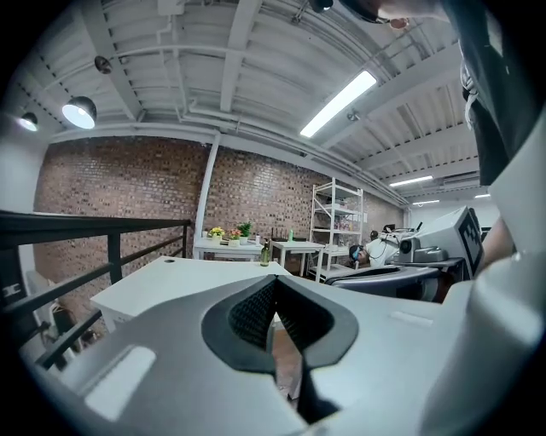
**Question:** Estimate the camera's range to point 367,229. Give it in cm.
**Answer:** 367.2 cm

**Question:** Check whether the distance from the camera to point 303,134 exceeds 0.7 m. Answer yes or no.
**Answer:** yes

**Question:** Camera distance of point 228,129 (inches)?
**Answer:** 79.7 in

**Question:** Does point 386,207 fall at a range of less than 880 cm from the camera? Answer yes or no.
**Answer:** yes

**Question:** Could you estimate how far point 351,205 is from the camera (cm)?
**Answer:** 334.7 cm

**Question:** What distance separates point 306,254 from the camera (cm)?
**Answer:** 264.6 cm

